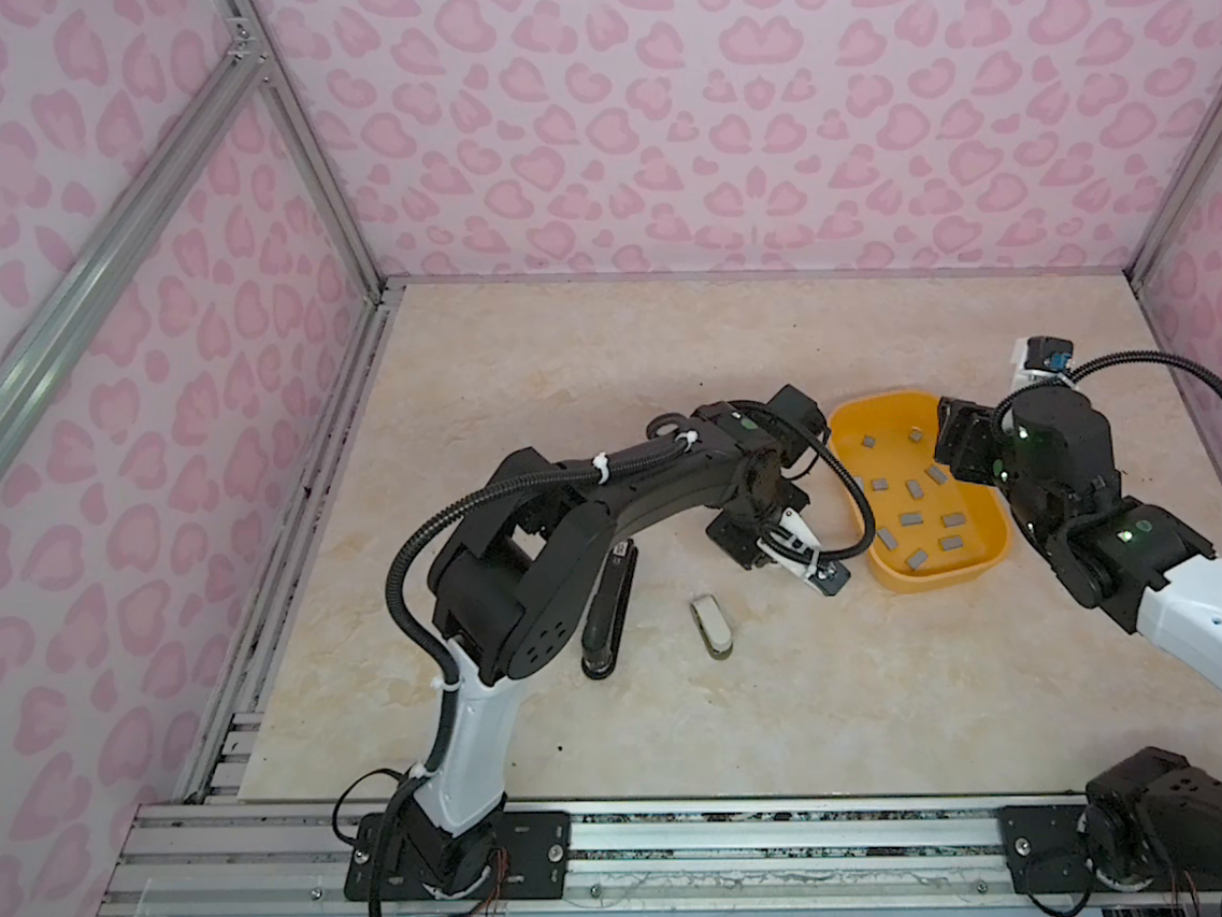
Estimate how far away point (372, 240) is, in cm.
121.2
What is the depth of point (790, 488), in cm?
86.1
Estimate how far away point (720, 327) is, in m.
1.179
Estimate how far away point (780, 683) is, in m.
0.858
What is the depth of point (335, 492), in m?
1.021
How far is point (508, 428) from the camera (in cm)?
106.9
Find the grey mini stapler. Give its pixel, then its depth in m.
(712, 619), 0.860 m
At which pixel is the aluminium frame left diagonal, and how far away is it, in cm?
(245, 63), 91.5 cm
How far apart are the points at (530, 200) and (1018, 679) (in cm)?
87.4
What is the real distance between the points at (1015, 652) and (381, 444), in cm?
81.2
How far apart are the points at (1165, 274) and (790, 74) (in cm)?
66.7
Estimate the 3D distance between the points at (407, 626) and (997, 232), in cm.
100.5
